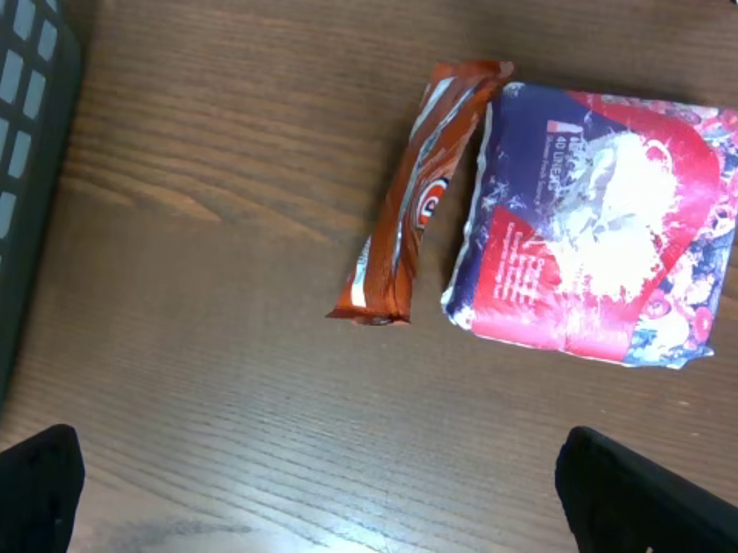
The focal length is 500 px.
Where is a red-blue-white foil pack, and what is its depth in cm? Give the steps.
Position in the image: (588, 278)
Endpoints: (572, 353), (620, 98)
Size in pixels = √((620 − 572)² + (353 − 98)²) = 259 px
True size ≈ 13.2 cm
Depth = focal length × true size ÷ size in pixels = 500 × 13.2 ÷ 259 = 25.5 cm
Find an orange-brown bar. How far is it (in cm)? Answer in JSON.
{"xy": [372, 301], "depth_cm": 26.8}
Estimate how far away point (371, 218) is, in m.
0.316
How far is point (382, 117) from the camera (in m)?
0.322
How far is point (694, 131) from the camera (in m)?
0.241
